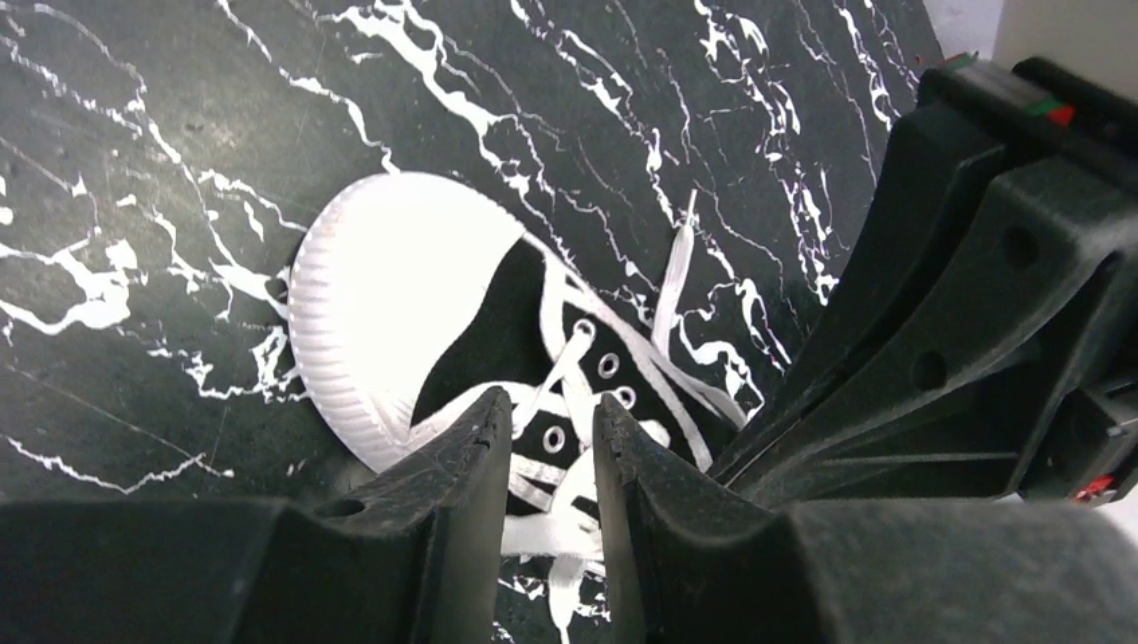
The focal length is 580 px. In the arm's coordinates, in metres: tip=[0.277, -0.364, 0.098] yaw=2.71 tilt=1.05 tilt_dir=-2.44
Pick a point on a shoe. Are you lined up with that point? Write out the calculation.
Shoe: at (440, 309)
Going straight down, the gripper lands at: (420, 380)
Gap right in the picture ≈ -0.012 m, after correcting for the viewing angle (in raw pixels, the point is right of the landing spot)
Gap up in the picture ≈ 0.024 m
Picture right, in the arm's axes = (cos(yaw), sin(yaw)) = (cos(2.71), sin(2.71)) = (-0.908, 0.418)
Picture up, in the arm's axes = (-sin(yaw), cos(yaw)) = (-0.418, -0.908)
Move = gap right * picture right + gap up * picture up = -0.012 * (-0.908, 0.418) + 0.024 * (-0.418, -0.908) = (0.001, -0.027) m
Goal = tip + move = (0.277, -0.364) + (0.001, -0.027) = (0.278, -0.391) m
Length of the move = sqrt(0.001^2 + (-0.027)^2) = 0.027 m
Lined up (within 0.02 m)? 0.027 >= 0.02, so no
